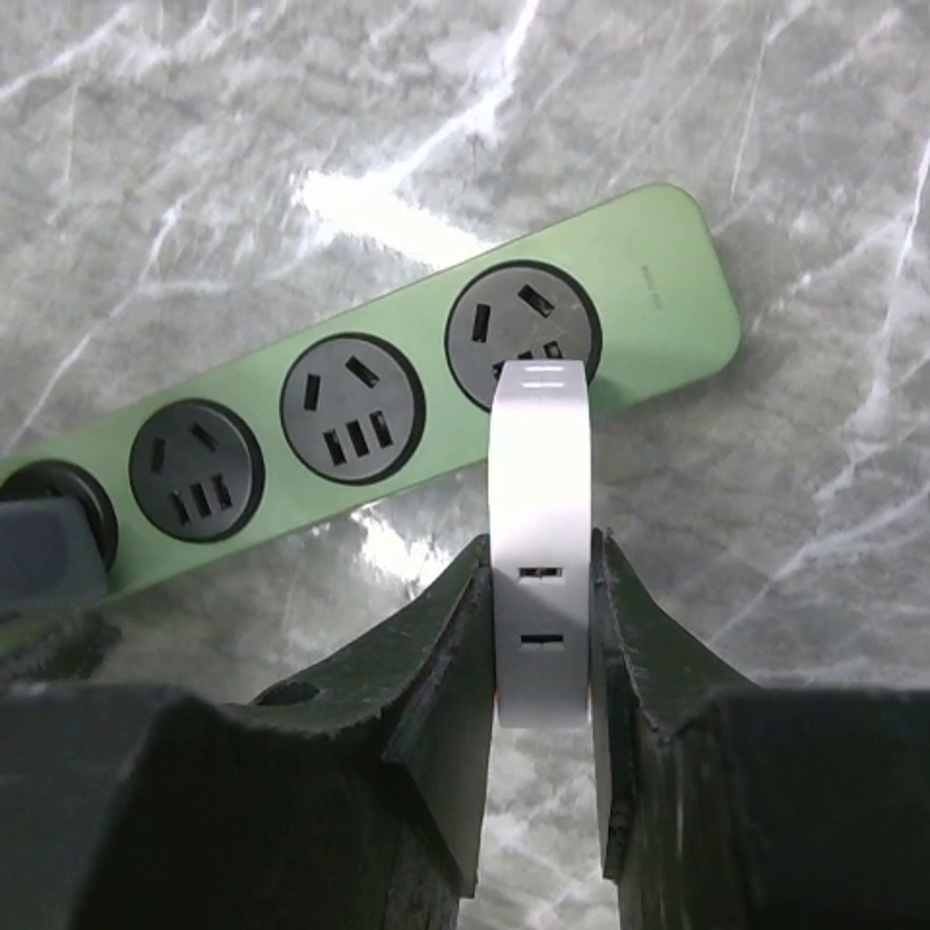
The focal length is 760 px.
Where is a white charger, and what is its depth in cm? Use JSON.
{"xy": [541, 407], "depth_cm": 12.7}
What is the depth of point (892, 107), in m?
0.188
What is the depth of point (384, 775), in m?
0.069
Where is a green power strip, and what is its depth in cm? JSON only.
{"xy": [636, 256], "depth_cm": 17.0}
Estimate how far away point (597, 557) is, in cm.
13.4
